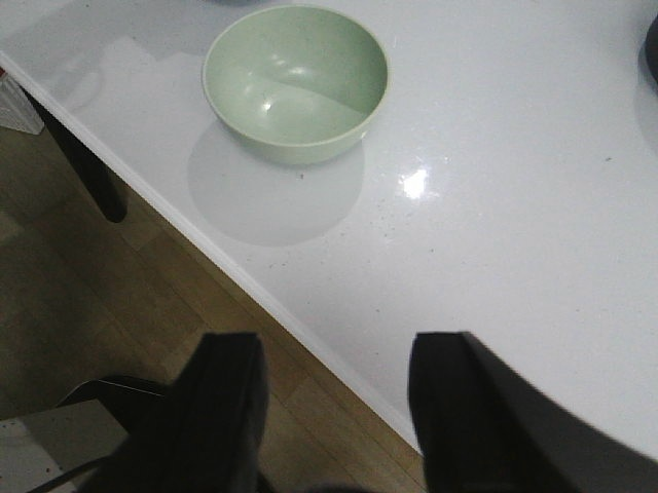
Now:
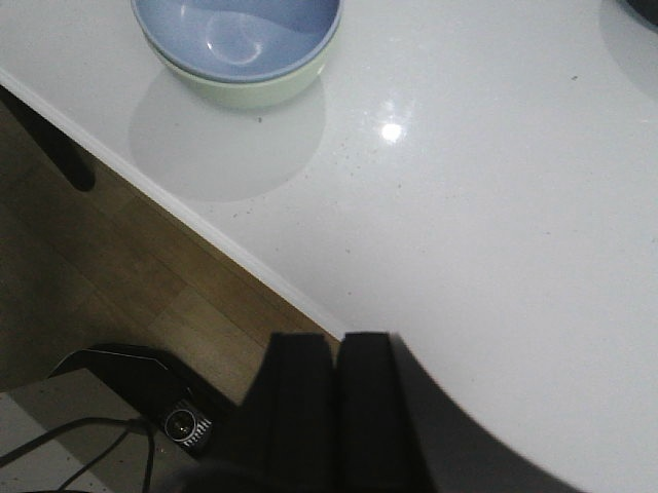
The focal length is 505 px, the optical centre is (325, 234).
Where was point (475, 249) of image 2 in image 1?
[503, 319]
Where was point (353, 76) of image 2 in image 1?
[392, 142]
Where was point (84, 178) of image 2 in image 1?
[116, 210]
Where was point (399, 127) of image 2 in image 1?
[433, 194]
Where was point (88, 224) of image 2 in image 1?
[115, 255]
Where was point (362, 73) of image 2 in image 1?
[401, 140]
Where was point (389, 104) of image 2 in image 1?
[424, 171]
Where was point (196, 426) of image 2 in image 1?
hidden
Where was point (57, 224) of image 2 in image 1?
[84, 252]
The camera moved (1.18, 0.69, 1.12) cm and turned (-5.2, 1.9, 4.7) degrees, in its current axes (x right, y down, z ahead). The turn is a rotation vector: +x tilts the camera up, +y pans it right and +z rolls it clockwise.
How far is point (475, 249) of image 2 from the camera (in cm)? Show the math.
Same point in image 1: (503, 319)
Lens distortion: small
Without the rotation = (503, 319) rotated by (5.2, -1.9, -4.7) degrees = (487, 258)
Shift in x = 487 - 475 = 12 px
Pixels from centre = 487 - 325 = 162 px
Depth = (focal length * move right - pixels from centre * move ahead) / shift = (505 * 1.18 - 162 * 1.12) / 12 = (595.9 - 181.44) / 12 = 414.46 / 12 = 34.5 cm
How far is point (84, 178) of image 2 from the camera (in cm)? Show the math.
Same point in image 1: (116, 210)
Lens distortion: small
Without the rotation = (116, 210) rotated by (5.2, -1.9, -4.7) degrees = (91, 181)
Shift in x = 91 - 84 = 7 px, too small to triangulate
Depth: about 115.8 cm
